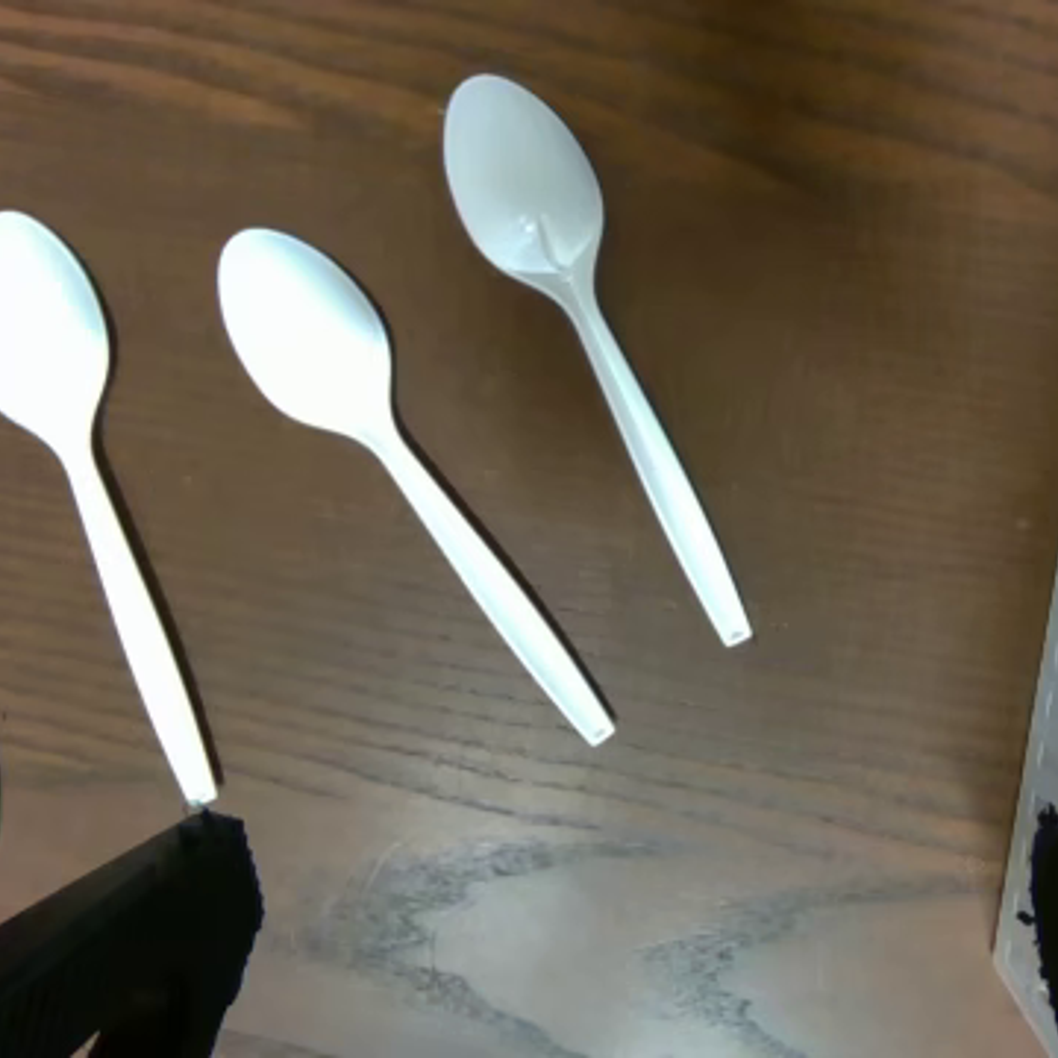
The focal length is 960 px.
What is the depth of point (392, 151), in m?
0.257
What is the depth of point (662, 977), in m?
0.264
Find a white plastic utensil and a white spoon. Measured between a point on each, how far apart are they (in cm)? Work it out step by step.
White plastic utensil: at (33, 327), depth ≈ 25.5 cm
White spoon: at (304, 321), depth ≈ 25.6 cm
Difference across the image ≈ 7.3 cm
Depth difference = 25.6 − 25.5 = 0.1 cm
Total distance = √(difference across the image² + depth difference²) = √(7.3² + 0.1²) = 7.3 cm
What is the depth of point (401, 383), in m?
0.258
